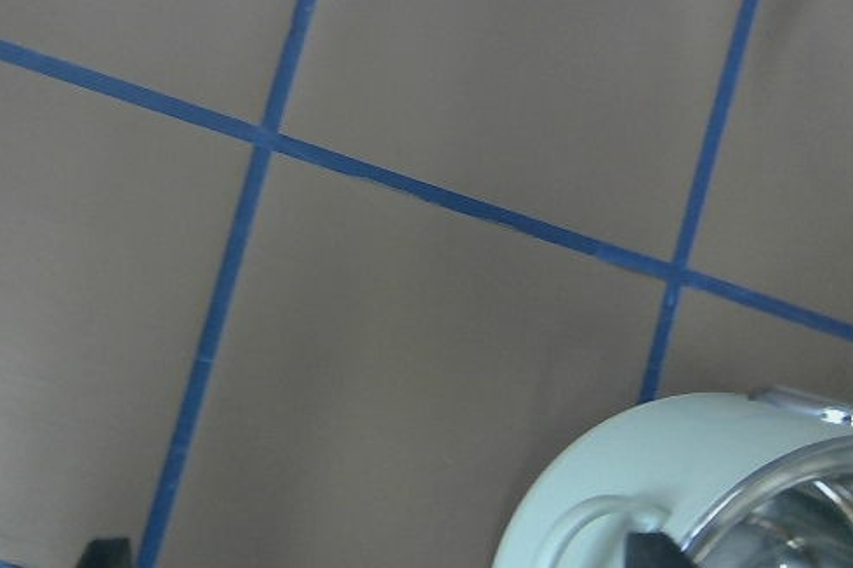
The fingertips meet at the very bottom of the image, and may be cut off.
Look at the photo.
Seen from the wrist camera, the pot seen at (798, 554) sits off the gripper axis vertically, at 11.8 cm down.
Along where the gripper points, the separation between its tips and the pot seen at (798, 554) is 24.1 cm.
